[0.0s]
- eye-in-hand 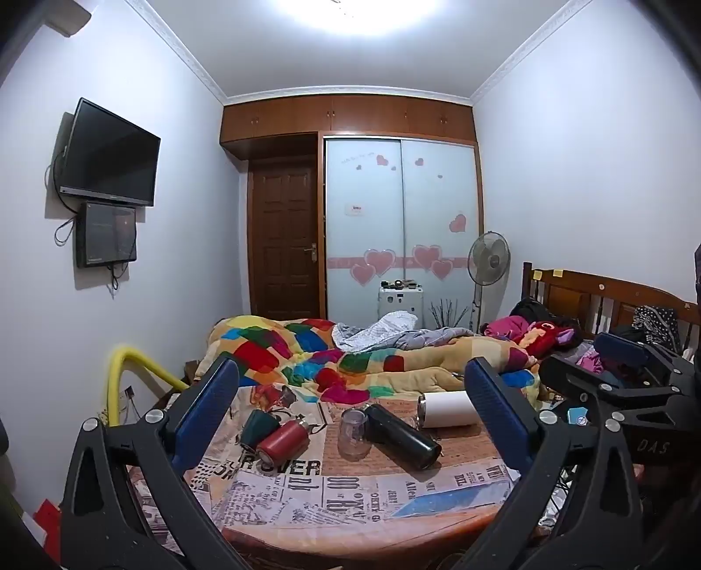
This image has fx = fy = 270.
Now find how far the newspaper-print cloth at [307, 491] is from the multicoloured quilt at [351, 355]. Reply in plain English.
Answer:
Between the multicoloured quilt at [351, 355] and the newspaper-print cloth at [307, 491], the distance is 74.4cm.
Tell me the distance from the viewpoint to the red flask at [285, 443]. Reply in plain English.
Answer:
The red flask at [285, 443] has a depth from the camera of 45.8cm.
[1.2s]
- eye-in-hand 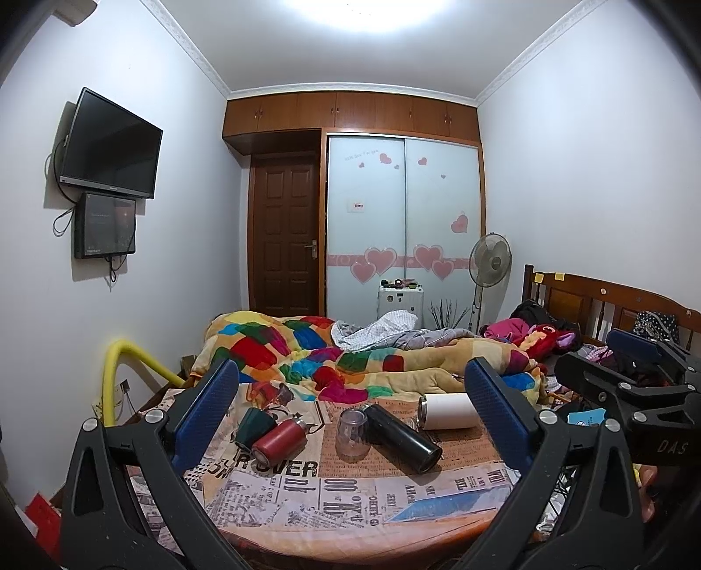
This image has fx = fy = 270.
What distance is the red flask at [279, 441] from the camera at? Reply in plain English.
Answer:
Relative to the camera, the red flask at [279, 441] sits at a depth of 44.4cm.
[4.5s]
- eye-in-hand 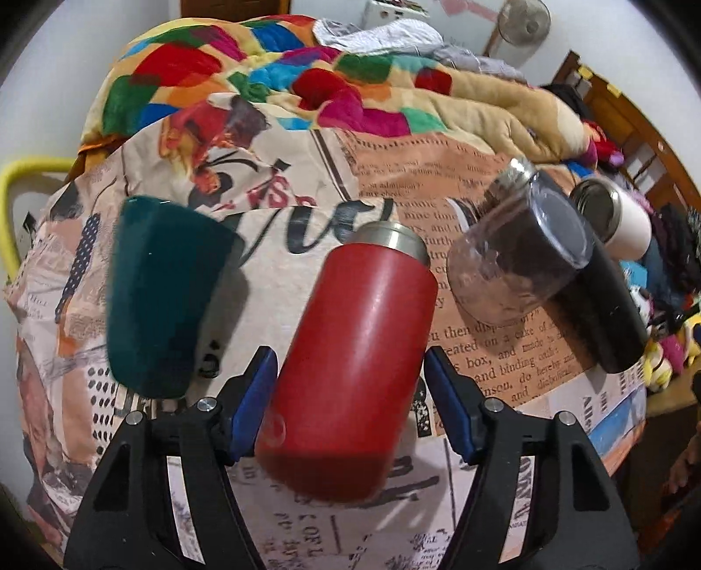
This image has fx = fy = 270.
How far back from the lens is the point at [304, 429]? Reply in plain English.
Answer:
The distance from the camera to the point at [304, 429] is 8.8cm.
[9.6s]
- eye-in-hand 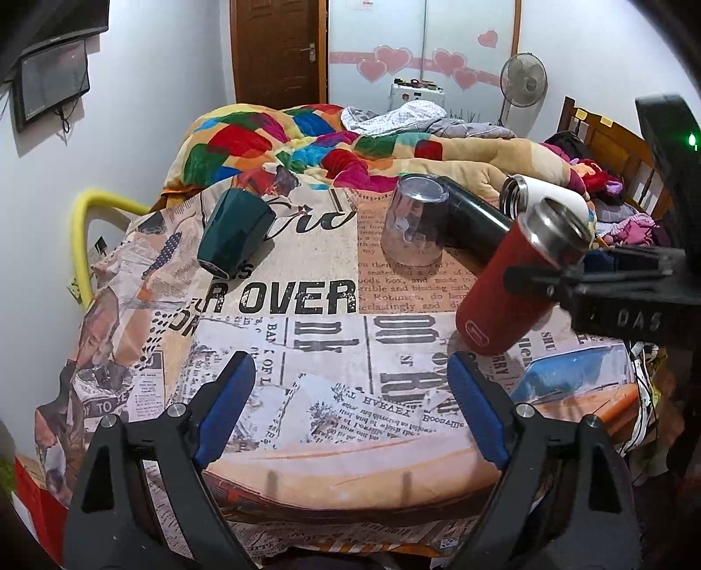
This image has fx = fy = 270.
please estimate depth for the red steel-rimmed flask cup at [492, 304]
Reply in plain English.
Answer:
The red steel-rimmed flask cup at [492, 304] sits 16.4cm from the camera.
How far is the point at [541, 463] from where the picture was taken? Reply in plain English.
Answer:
From where the picture was taken, the point at [541, 463] is about 4.5cm away.
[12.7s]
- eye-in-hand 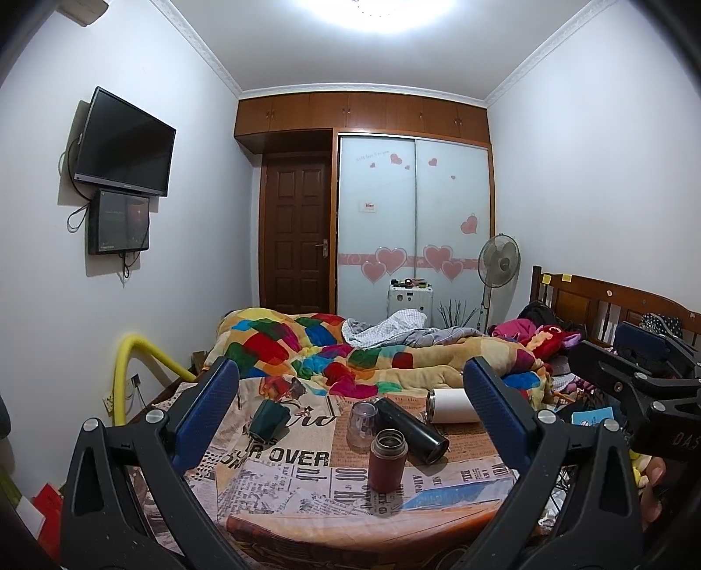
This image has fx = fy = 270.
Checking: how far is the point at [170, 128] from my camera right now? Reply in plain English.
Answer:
The image puts the point at [170, 128] at a depth of 116.0cm.
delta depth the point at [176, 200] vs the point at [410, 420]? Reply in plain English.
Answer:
Taking the point at [410, 420] as the reference, the point at [176, 200] is farther away by 99.0cm.
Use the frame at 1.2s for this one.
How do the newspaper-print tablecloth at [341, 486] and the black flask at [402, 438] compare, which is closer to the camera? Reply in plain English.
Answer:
Of the two, the newspaper-print tablecloth at [341, 486] and the black flask at [402, 438], the one nearest the camera is the newspaper-print tablecloth.
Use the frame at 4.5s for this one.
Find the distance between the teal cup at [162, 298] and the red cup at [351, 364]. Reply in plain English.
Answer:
The 3D distance between the teal cup at [162, 298] and the red cup at [351, 364] comes to 8.1cm.
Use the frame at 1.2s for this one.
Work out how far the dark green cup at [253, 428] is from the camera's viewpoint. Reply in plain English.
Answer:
The image puts the dark green cup at [253, 428] at a depth of 46.3cm.
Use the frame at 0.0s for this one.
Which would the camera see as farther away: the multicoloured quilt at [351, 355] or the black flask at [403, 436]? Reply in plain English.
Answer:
Of the pair the multicoloured quilt at [351, 355] and the black flask at [403, 436], the one farther out is the multicoloured quilt.
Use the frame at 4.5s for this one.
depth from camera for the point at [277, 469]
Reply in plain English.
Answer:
The scene depth at the point at [277, 469] is 8.7cm.
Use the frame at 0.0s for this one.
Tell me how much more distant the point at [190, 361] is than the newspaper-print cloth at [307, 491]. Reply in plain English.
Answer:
The camera's distance to the point at [190, 361] is greater than its distance to the newspaper-print cloth at [307, 491] by 137.3cm.
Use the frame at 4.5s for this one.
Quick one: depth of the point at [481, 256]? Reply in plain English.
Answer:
From where the picture was taken, the point at [481, 256] is about 14.5cm away.
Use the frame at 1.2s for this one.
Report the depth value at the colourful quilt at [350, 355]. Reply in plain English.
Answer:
The colourful quilt at [350, 355] sits 108.5cm from the camera.
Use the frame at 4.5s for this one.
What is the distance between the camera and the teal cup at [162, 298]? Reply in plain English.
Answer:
The z-distance from the camera to the teal cup at [162, 298] is 9.1cm.
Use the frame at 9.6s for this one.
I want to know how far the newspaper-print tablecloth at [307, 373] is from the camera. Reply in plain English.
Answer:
The newspaper-print tablecloth at [307, 373] appears at a camera distance of 21.7cm.
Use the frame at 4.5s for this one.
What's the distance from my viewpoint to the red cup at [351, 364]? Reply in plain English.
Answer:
The red cup at [351, 364] is at a depth of 9.7cm.
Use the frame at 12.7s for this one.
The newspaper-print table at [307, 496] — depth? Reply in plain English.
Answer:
The distance between the lens and the newspaper-print table at [307, 496] is 35.5cm.
